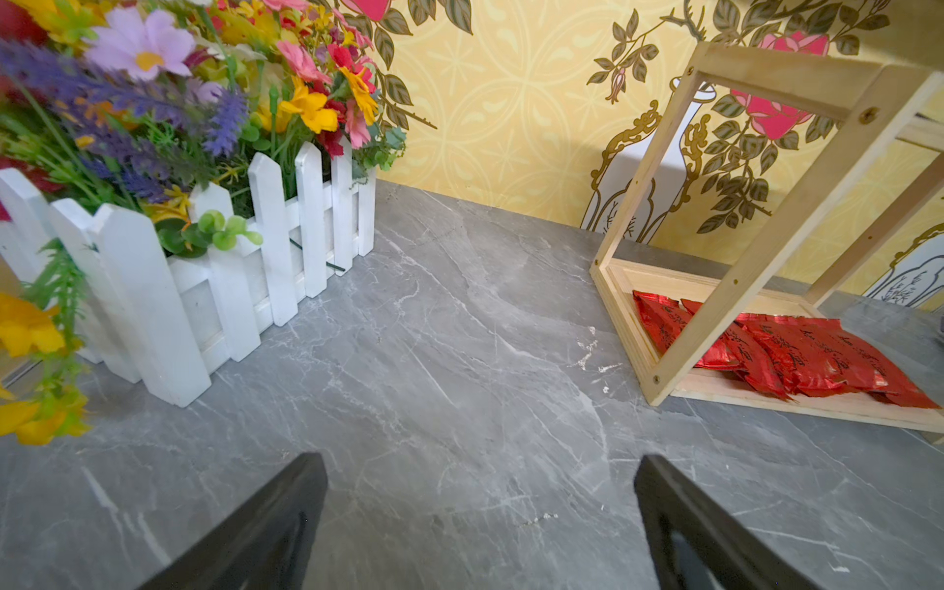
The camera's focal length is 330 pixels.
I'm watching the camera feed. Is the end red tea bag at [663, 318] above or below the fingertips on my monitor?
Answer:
above
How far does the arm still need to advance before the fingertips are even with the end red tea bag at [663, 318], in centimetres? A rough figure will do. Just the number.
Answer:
19
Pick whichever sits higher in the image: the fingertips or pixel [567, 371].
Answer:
pixel [567, 371]
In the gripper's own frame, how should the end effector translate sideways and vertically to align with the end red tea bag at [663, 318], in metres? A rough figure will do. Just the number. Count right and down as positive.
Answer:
(0.17, 0.07)
